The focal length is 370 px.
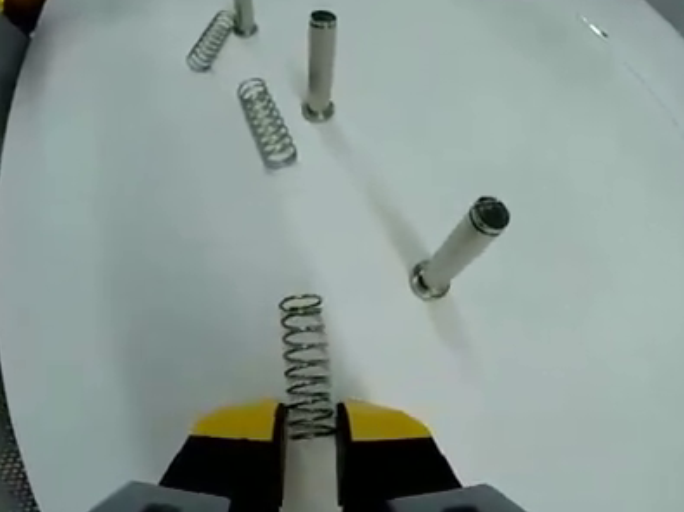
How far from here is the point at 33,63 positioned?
19.1 centimetres

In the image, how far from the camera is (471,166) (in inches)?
6.82

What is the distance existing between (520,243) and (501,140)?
6.3 centimetres

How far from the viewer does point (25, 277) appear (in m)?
0.126

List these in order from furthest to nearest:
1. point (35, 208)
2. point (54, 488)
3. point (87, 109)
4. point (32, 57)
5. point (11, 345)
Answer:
point (32, 57) → point (87, 109) → point (35, 208) → point (11, 345) → point (54, 488)

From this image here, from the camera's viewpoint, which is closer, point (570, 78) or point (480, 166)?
point (480, 166)

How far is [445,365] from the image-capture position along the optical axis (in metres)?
0.132

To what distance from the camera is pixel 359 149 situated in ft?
0.557

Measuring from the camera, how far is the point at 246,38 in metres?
0.203

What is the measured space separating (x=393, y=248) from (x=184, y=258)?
8.6cm

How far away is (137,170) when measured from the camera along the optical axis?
0.154 meters

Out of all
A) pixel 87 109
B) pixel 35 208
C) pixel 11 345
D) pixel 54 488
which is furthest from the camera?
pixel 87 109

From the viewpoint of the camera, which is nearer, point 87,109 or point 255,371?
point 255,371

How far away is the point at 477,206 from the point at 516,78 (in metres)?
0.181

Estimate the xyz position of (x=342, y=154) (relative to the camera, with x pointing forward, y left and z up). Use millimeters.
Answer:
(167, -1, 47)

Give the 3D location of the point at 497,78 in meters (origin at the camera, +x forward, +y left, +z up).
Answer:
(0.210, -0.108, 0.116)

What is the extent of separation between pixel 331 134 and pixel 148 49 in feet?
0.494

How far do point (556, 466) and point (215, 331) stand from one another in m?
0.153

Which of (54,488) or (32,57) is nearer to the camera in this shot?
(54,488)

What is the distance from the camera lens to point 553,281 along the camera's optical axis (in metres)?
0.152

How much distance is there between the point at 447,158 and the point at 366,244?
6.6 centimetres

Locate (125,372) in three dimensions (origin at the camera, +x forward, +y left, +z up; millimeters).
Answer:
(117, 81, -46)

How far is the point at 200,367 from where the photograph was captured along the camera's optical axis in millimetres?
122
